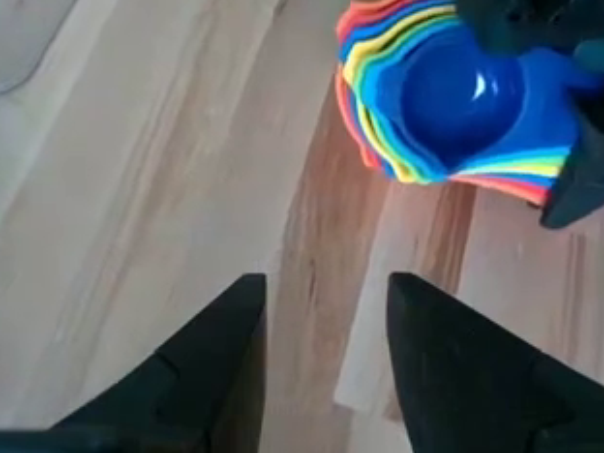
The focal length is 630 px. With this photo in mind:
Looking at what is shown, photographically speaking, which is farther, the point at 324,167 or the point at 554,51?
the point at 324,167

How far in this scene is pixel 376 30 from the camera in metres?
0.25

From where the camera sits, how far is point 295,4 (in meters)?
0.36

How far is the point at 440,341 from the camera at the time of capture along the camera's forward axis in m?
0.08

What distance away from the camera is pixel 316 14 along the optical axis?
362 mm

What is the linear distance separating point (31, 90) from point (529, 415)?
0.33 metres

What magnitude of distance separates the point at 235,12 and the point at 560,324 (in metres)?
0.24

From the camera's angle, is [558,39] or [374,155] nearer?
[558,39]

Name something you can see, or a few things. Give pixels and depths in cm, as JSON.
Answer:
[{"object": "blue cup", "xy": [457, 101], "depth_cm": 25.7}]

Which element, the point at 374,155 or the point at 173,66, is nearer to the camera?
the point at 374,155

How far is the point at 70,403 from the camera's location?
0.28m

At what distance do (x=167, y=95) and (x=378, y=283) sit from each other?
15.1 cm

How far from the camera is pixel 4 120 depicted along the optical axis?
0.33 metres

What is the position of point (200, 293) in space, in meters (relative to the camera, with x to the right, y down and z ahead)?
(-0.048, 0.031, 0.298)

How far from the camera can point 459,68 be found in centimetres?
25.2

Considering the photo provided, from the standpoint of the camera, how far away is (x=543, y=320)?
11.86 inches

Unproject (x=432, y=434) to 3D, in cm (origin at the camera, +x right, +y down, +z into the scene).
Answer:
(1.7, 2.8, 8.6)

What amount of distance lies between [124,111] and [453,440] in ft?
0.95
